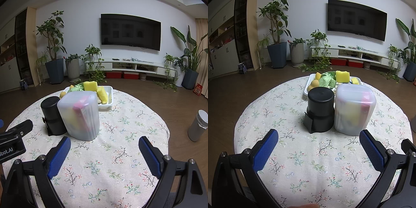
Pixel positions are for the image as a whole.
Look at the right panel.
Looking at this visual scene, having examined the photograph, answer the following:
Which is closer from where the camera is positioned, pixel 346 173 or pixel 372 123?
pixel 346 173

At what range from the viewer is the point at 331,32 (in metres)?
1.635

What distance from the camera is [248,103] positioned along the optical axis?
3.761 feet

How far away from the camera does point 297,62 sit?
5.952 feet

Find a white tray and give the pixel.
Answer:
(306, 90)

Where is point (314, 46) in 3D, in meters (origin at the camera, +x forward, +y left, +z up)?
(1.621, -0.038, 1.069)

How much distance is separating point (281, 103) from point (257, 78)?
1.649 meters

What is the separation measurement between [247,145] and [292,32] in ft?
7.061

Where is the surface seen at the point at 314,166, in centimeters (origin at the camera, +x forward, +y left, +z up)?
(21.2, -0.5, -15.6)

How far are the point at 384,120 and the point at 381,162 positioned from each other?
1.097 ft

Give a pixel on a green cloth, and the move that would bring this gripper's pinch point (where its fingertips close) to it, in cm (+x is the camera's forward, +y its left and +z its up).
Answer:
(327,80), offset (28.3, -5.8, 13.4)

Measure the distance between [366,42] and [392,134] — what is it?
219.2 cm

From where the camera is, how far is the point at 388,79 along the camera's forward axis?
1521 mm

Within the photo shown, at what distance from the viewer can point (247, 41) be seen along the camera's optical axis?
1561 millimetres

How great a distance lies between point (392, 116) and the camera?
0.310 m

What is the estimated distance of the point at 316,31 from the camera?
1.532 m

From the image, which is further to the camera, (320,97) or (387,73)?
(387,73)

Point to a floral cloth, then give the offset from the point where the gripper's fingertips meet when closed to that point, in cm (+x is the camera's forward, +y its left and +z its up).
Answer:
(319, 160), offset (9.3, -0.9, -11.2)

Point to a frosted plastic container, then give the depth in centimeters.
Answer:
[354, 110], 21.7 centimeters

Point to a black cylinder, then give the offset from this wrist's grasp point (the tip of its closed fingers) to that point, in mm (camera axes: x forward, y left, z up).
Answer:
(320, 109), offset (109, -14, 19)

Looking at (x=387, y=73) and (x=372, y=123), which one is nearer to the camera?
(x=372, y=123)

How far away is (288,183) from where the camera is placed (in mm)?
176
